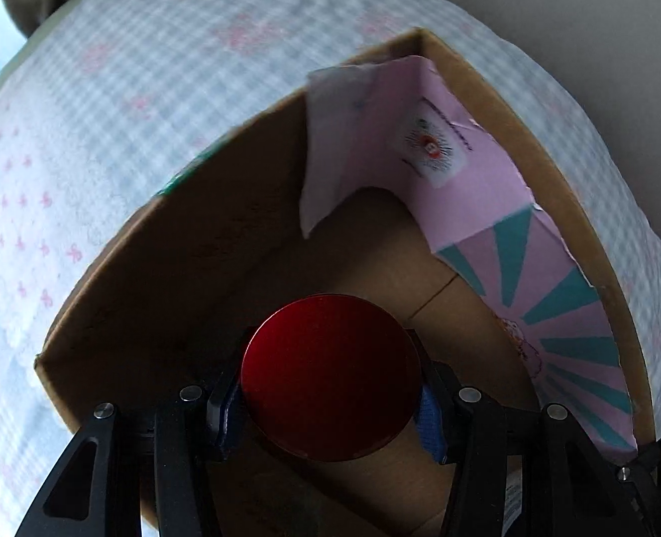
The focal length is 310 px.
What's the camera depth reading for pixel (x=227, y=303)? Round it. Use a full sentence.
The z-distance from the camera to pixel (x=227, y=303) is 6 inches.
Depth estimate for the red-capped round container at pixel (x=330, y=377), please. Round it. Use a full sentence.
Along the camera's viewing axis, the red-capped round container at pixel (x=330, y=377) is 3 inches out.
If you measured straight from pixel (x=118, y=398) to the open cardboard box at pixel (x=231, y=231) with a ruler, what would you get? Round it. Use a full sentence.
A straight line from pixel (x=118, y=398) to the open cardboard box at pixel (x=231, y=231) would be 3 inches long.
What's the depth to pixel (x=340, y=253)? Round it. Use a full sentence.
Pixel (x=340, y=253) lies at roughly 6 inches from the camera.
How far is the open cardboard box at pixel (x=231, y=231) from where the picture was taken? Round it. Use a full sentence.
Relative to the camera, the open cardboard box at pixel (x=231, y=231) sits at a depth of 4 inches.
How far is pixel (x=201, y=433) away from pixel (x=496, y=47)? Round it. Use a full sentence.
Going straight from pixel (x=201, y=433) to pixel (x=496, y=47) covers 13 inches.
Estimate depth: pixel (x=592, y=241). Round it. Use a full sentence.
The z-distance from the camera to pixel (x=592, y=241) is 3 inches.
